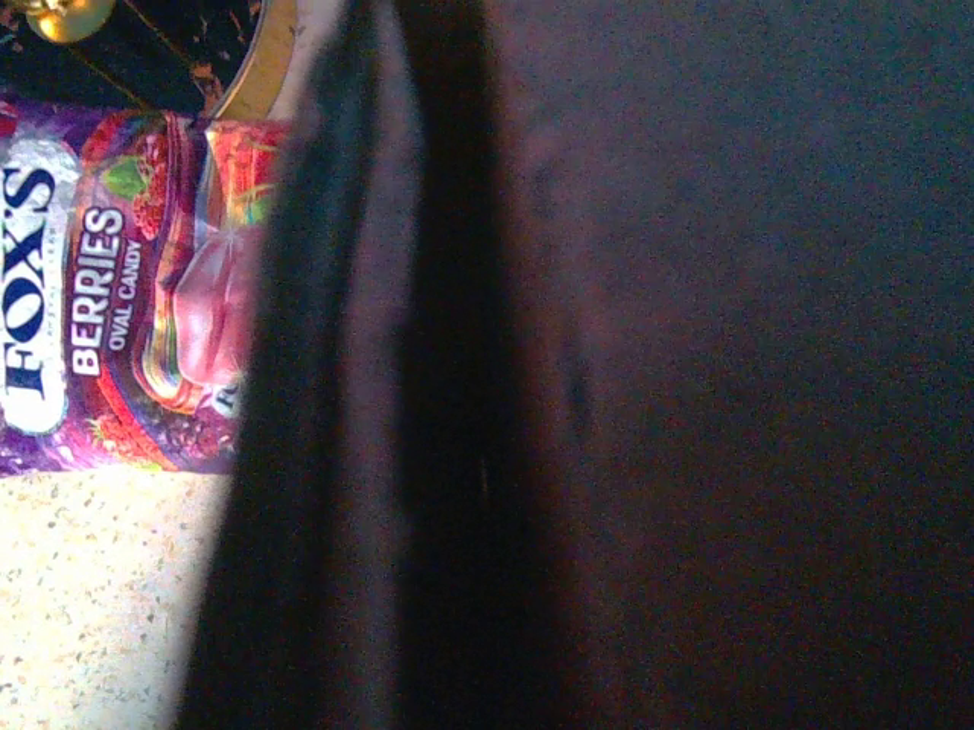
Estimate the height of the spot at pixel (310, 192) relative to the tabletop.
Approximately 2.2 cm
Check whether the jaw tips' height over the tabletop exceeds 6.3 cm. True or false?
True
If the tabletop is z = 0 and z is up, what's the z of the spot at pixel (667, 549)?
Approximately 0.0 cm
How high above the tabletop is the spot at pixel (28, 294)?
Approximately 4.3 cm
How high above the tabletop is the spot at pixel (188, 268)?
Approximately 4.6 cm
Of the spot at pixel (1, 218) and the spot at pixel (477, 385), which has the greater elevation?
The spot at pixel (1, 218)
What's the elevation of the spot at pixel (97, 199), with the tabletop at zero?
Approximately 4.8 cm
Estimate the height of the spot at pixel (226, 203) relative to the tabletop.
Approximately 4.4 cm
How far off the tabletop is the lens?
Approximately 20.3 cm
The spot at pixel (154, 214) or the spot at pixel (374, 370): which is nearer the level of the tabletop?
The spot at pixel (374, 370)
